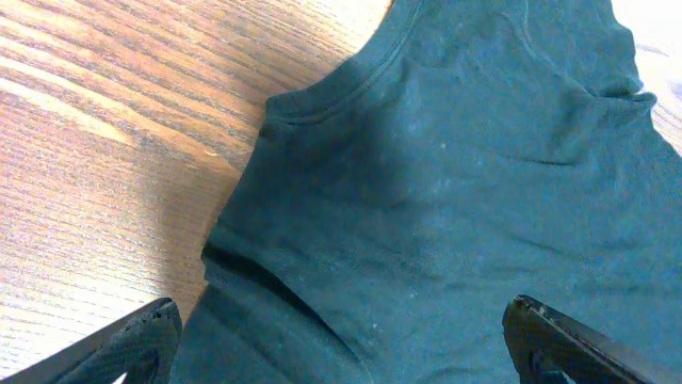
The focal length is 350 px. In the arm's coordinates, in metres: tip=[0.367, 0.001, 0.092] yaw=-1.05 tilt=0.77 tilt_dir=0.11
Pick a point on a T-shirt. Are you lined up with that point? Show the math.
T-shirt: at (460, 181)
Where the gripper would land if lowered straight down: (272, 294)
Error right in the image ≈ 0.129 m
Error up in the image ≈ 0.077 m
Image right, in the arm's axes = (cos(yaw), sin(yaw)) = (cos(-1.05), sin(-1.05)) = (0.498, -0.867)
Image up, in the arm's axes = (-sin(yaw), cos(yaw)) = (0.867, 0.498)
Move = error right * image right + error up * image up = 0.129 * (0.498, -0.867) + 0.077 * (0.867, 0.498) = (0.131, -0.073) m
Goal = tip + move = (0.367, 0.001) + (0.131, -0.073) = (0.498, -0.072) m
Length of the move = sqrt(0.131^2 + (-0.073)^2) = 0.150 m
Lined up (within 0.02 m)? 0.150 >= 0.02, so no
